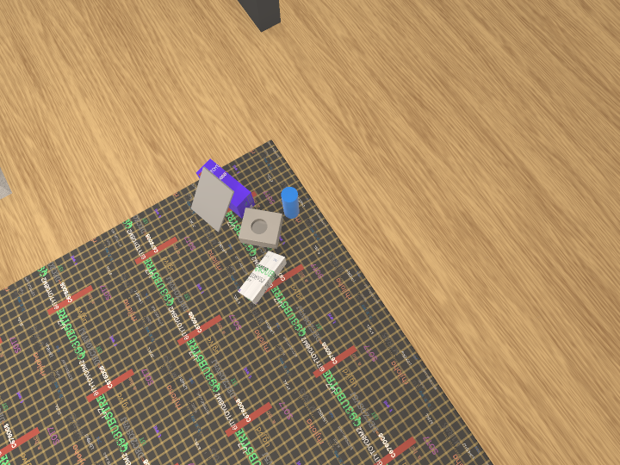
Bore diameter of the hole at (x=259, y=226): 3 centimetres
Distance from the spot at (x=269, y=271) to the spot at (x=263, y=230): 8 centimetres
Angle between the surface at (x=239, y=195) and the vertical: 89 degrees
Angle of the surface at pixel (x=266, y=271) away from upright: 41 degrees
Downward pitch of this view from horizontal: 73 degrees
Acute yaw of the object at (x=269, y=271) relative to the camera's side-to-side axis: 55 degrees
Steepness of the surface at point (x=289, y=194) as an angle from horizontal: 0 degrees
